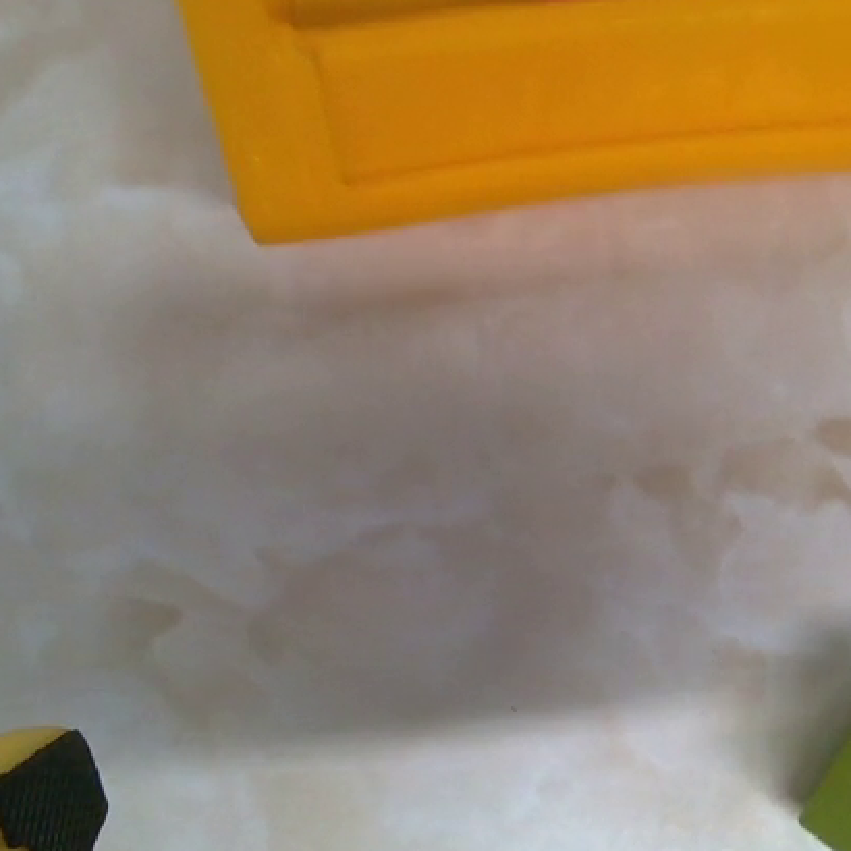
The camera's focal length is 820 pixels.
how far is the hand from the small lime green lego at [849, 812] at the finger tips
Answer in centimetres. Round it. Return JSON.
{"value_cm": 8}
